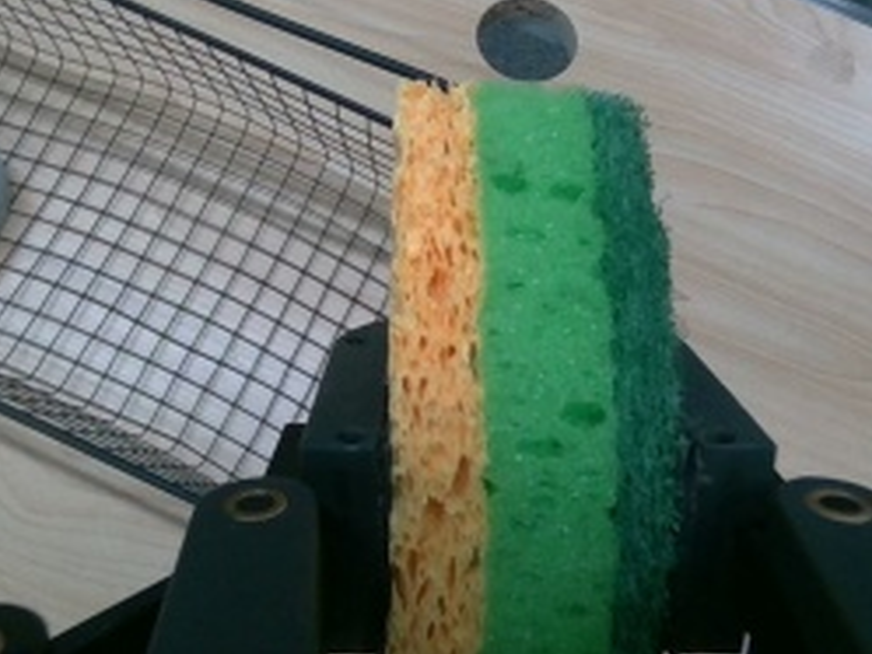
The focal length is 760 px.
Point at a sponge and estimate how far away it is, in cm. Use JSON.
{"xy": [530, 309], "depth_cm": 7.1}
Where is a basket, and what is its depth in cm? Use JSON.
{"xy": [180, 271], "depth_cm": 32.6}
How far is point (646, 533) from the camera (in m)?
0.068
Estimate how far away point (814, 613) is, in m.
0.061
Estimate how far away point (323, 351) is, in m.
0.320
